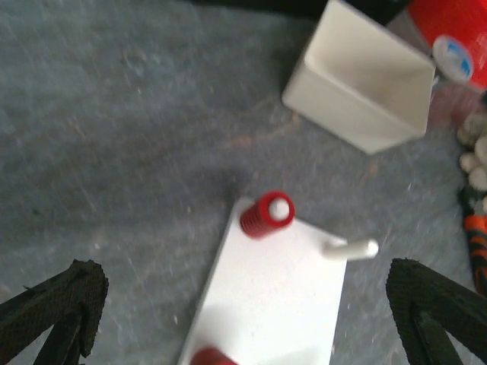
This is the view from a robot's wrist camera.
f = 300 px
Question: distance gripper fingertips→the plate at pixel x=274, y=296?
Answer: 176mm

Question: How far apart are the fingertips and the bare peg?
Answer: 185mm

